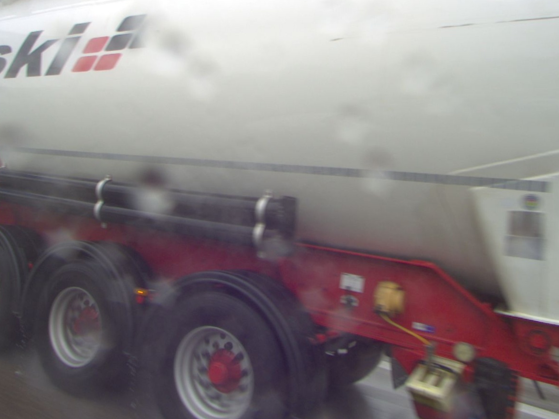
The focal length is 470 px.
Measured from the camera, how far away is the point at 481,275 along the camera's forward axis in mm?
2599

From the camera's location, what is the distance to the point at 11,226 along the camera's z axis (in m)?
4.70

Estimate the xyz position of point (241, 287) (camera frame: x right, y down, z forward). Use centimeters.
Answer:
(-27, 54, 335)

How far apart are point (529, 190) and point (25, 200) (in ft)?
13.0

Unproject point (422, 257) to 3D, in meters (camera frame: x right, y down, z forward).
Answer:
(0.81, 0.27, 2.74)

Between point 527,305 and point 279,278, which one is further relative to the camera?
point 279,278

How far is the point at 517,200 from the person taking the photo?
2344 millimetres

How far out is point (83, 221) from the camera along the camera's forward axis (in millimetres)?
3936

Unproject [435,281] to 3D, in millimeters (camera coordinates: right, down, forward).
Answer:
(883, 396, 2754)

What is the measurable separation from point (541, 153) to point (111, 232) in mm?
3077

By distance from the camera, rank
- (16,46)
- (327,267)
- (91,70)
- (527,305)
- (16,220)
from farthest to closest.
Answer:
(16,220)
(16,46)
(91,70)
(327,267)
(527,305)

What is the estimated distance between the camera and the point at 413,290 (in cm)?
281

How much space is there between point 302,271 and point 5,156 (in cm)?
304

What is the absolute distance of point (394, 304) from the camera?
2885 millimetres

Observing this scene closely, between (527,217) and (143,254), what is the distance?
8.93ft

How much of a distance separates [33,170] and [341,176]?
2.93m

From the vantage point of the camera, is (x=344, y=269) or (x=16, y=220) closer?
(x=344, y=269)

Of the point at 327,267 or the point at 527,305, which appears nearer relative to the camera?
the point at 527,305

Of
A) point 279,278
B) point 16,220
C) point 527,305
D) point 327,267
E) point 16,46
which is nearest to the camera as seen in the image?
point 527,305

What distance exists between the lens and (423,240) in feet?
8.78

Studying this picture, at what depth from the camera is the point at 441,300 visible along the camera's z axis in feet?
9.11

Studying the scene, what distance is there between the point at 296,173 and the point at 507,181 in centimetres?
112

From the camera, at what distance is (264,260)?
3.28 metres
